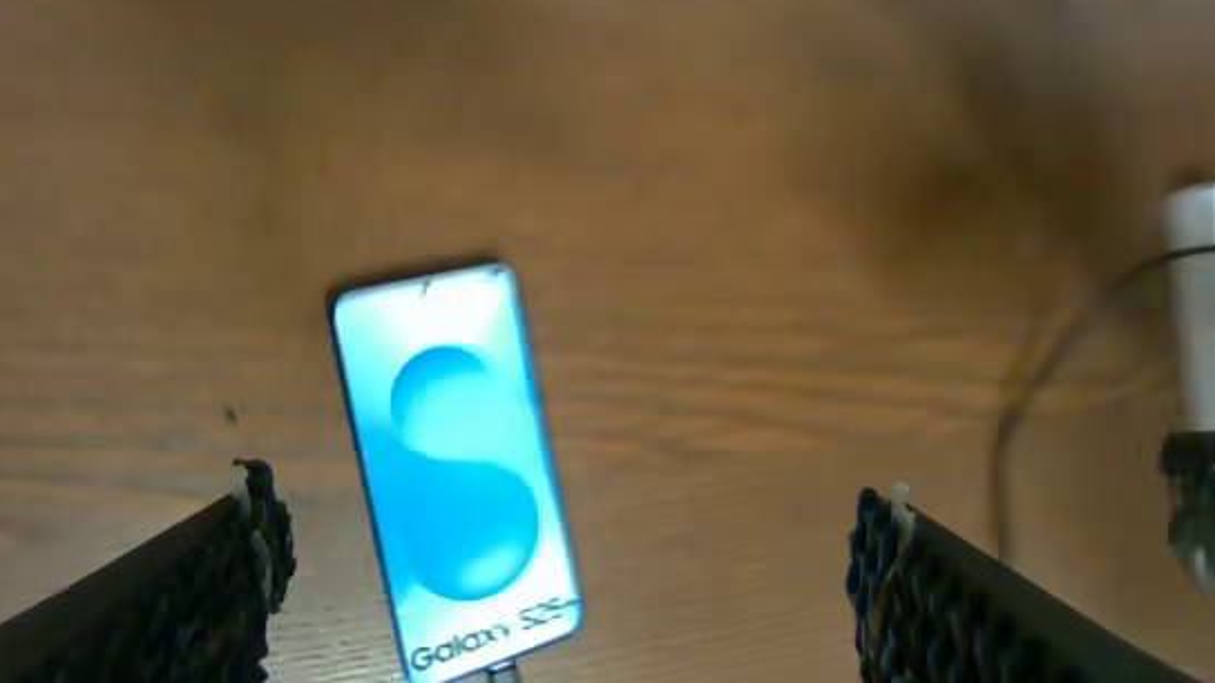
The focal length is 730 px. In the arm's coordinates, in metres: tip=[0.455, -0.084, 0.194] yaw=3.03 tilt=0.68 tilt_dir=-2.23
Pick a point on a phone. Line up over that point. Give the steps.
Phone: pixel (427, 329)
Spot straight below the gripper: (369, 422)
Error right in the image ≈ 0.021 m
Error up in the image ≈ 0.037 m
Image right, in the arm's axes = (cos(yaw), sin(yaw)) = (cos(3.03), sin(3.03)) = (-0.994, 0.111)
Image up, in the arm's axes = (-sin(yaw), cos(yaw)) = (-0.111, -0.994)
Move = error right × image right + error up × image up = 0.021 × (-0.994, 0.111) + 0.037 × (-0.111, -0.994) = (-0.025, -0.034) m
Goal = tip + move = (0.455, -0.084) + (-0.025, -0.034) = (0.430, -0.118) m
Length of the move = √((-0.025)² + (-0.034)²) = 0.042 m
Already lined up (within 0.02 m)? 0.042 ≥ 0.02, so no
